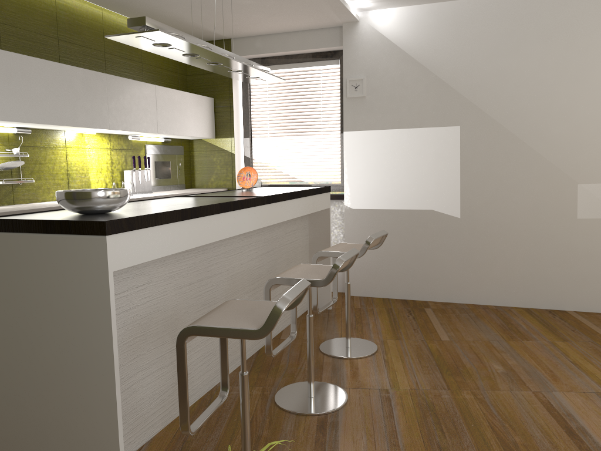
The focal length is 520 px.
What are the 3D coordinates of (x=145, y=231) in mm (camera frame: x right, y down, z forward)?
(-643, 23, 2164)

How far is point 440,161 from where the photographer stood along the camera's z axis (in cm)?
483

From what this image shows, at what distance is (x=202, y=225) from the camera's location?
2598 mm

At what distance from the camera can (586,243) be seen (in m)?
4.50

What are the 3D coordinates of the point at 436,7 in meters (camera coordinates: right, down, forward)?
(1.23, -1.96, 4.69)

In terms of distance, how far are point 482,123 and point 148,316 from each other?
3.47 m

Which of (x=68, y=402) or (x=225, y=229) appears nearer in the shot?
(x=68, y=402)

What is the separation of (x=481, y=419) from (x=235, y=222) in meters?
1.67

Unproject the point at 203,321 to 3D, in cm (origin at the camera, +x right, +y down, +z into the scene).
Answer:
(-37, 37, 199)

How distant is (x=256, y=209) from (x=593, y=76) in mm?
3157

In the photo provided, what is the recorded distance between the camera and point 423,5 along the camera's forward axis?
472 centimetres

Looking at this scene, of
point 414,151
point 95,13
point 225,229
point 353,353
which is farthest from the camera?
point 414,151

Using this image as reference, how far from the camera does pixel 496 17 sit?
4.53 metres

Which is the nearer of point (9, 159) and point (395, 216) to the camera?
point (9, 159)

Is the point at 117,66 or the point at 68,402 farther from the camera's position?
the point at 117,66

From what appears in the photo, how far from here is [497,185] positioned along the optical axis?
4684 mm

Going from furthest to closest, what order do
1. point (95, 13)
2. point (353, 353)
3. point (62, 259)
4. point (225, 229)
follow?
point (95, 13) → point (353, 353) → point (225, 229) → point (62, 259)

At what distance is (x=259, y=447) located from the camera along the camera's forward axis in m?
2.47

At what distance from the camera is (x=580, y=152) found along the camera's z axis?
4434mm

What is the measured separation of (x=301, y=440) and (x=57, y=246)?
145 centimetres

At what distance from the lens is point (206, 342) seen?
3.06 meters

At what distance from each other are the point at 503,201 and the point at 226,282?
275 centimetres

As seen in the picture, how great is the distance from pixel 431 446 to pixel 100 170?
136 inches
